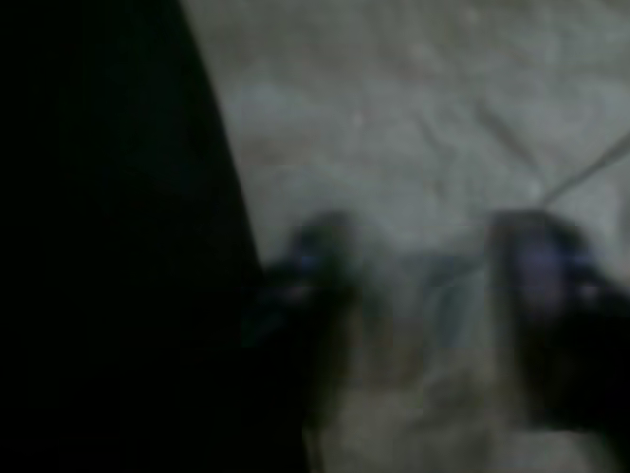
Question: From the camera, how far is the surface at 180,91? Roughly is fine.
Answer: 7in.

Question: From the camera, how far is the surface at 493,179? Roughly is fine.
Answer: 6in.

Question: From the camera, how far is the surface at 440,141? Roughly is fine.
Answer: 6in.

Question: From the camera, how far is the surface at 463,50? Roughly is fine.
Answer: 6in.

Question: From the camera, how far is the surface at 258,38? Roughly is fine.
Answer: 6in.

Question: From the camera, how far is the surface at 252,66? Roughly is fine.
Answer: 6in.

